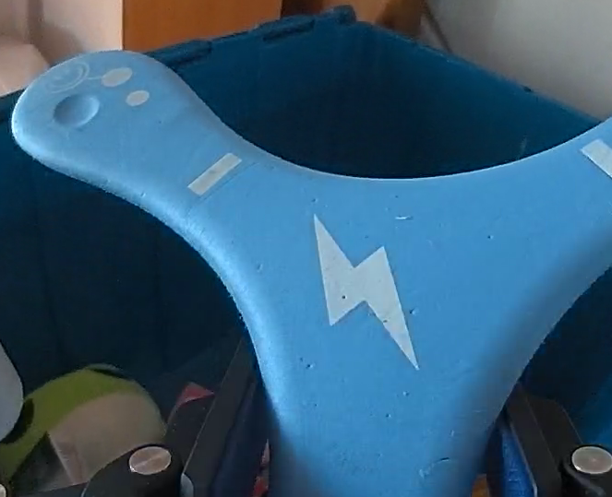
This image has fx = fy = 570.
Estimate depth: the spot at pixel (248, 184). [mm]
132 millimeters.
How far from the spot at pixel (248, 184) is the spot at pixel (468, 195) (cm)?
5.0 centimeters.
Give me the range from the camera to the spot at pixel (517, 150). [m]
0.459 meters.
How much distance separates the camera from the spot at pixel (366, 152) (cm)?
56.5 centimeters.
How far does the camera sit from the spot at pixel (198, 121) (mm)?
152 millimeters.
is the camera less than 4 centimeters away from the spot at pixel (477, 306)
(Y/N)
N.
